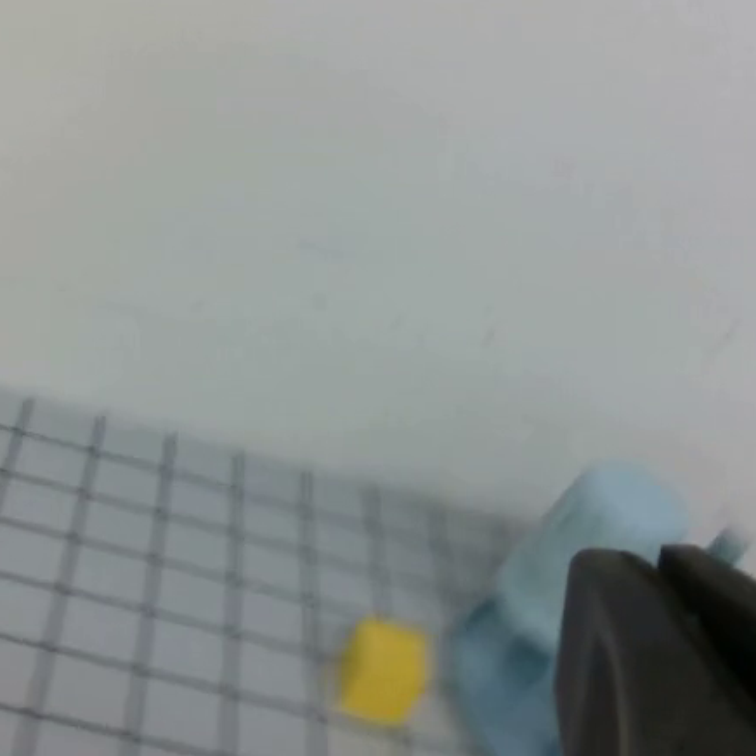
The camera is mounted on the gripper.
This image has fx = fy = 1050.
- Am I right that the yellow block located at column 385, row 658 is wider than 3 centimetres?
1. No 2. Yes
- 2.
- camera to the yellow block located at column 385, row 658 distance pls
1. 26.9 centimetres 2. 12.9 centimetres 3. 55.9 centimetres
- 3.
